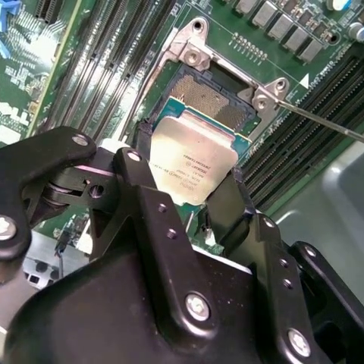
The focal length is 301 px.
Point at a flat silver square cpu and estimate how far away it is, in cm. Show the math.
Pixel: (197, 152)
Endpoints: (150, 136), (224, 177)
Apparent size = sqrt((224 - 150)**2 + (177 - 136)**2) = 85 px
Real size ~ 4.3 cm
Distance = focal length * real size / apparent size = 301 * 4.3 / 85 = 15.2 cm
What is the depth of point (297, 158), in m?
0.188
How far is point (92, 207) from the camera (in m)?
0.109
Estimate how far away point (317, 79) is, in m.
0.163
